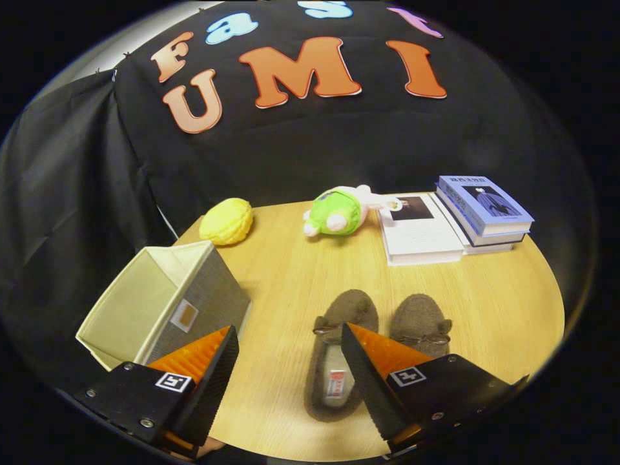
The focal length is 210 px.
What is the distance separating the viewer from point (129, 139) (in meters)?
0.675

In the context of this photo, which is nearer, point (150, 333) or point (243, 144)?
point (150, 333)

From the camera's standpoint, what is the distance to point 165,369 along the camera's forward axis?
2.44 inches

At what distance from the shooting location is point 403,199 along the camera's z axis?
1.791 ft

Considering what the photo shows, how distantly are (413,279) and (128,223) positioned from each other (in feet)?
3.682

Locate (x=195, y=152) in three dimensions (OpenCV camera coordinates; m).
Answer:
(-0.469, -0.394, 0.738)

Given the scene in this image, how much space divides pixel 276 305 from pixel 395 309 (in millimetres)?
214

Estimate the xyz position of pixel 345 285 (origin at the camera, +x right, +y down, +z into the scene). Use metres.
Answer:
(0.069, 0.113, 0.380)

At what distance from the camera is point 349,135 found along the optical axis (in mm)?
619

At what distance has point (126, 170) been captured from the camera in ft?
2.215

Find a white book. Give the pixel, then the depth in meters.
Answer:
[420, 232], 0.411 meters

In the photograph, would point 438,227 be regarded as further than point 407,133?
No

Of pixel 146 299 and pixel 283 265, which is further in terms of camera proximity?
pixel 283 265

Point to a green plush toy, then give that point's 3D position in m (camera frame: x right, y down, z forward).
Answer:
(338, 212), at (0.059, -0.047, 0.425)

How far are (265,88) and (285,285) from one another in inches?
27.79

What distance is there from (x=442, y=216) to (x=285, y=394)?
0.522 meters

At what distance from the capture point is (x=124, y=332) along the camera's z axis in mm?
226

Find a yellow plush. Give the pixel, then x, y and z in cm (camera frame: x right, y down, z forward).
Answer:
(227, 221), at (-21.9, -3.4, 53.0)

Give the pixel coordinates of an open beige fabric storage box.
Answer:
[161, 307]

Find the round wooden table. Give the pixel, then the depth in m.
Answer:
[288, 278], 0.426 m

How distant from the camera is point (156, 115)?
62.3 centimetres

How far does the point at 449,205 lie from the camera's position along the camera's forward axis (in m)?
0.470
